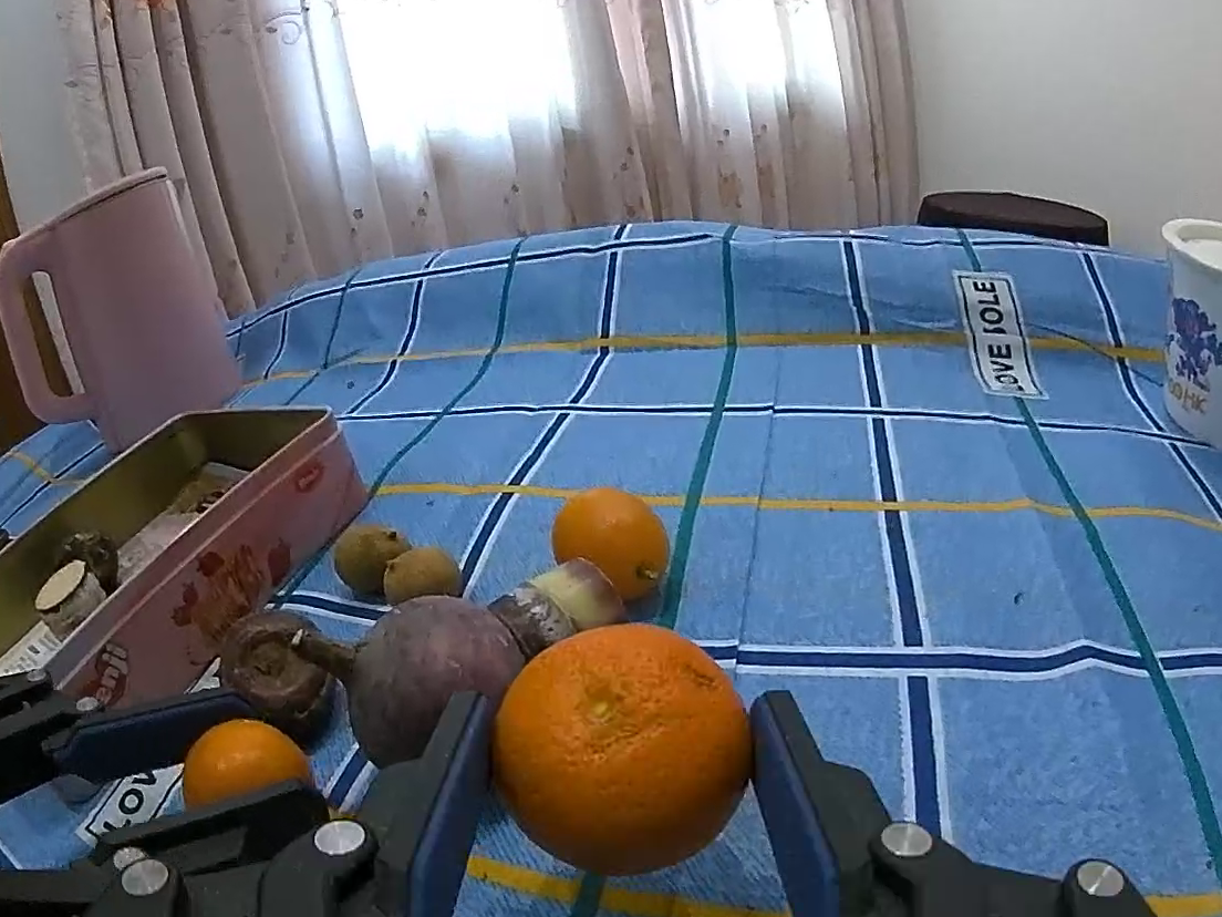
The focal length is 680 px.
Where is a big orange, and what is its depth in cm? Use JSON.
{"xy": [623, 730], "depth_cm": 10.4}
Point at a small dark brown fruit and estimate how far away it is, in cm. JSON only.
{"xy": [421, 570], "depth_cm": 22.0}
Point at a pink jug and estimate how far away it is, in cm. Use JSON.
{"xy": [144, 320], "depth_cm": 41.9}
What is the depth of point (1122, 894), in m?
0.057
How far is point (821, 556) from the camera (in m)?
0.220
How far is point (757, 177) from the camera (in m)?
1.641
